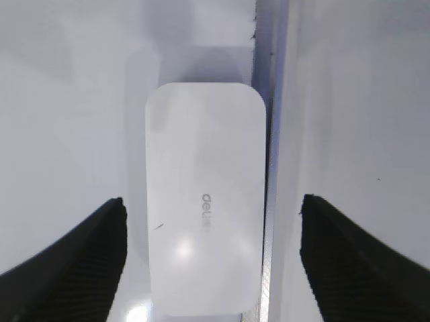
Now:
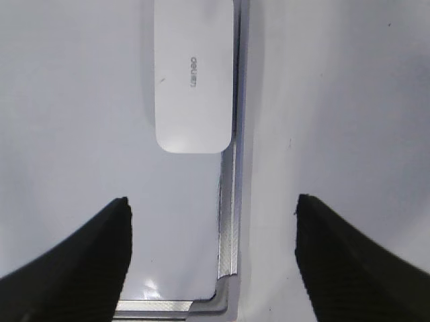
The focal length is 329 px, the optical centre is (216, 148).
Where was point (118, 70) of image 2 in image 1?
[95, 187]
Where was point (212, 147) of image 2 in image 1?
[235, 310]
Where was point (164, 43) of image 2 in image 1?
[160, 175]
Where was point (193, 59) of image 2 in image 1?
[205, 197]
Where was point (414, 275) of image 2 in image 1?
on the gripper
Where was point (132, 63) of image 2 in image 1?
[115, 176]
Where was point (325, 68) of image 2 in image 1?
[387, 167]
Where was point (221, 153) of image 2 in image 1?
hidden
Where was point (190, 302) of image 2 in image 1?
out of view
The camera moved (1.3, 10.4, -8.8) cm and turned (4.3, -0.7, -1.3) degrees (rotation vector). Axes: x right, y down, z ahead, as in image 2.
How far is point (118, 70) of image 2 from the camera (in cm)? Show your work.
Same point in image 1: (95, 187)
Lens distortion: small
Corrected for the turn = (95, 187) rotated by (-4.3, 0.7, 1.3) degrees = (97, 209)
Parallax in y = 209 - 70 = 139 px
Pixels from centre = 209 - 148 = 61 px
Depth = (focal length * move down - pixels from centre * move ahead) / parallax = (329 * 10.4 - 61 * (-8.8)) / 139 = (3421.6 - (-536.8)) / 139 = 3958.4 / 139 = 28.5 cm
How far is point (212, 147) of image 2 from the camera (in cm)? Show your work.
Same point in image 1: (235, 310)
Lens distortion: small
Corrected for the turn = (235, 310) rotated by (-4.3, 0.7, 1.3) degrees = (236, 343)
Parallax in y = 343 - 147 = 196 px
Pixels from centre = 343 - 148 = 195 px
Depth = (focal length * move down - pixels from centre * move ahead) / parallax = (329 * 10.4 - 195 * (-8.8)) / 196 = (3421.6 - (-1716)) / 196 = 5137.6 / 196 = 26.2 cm
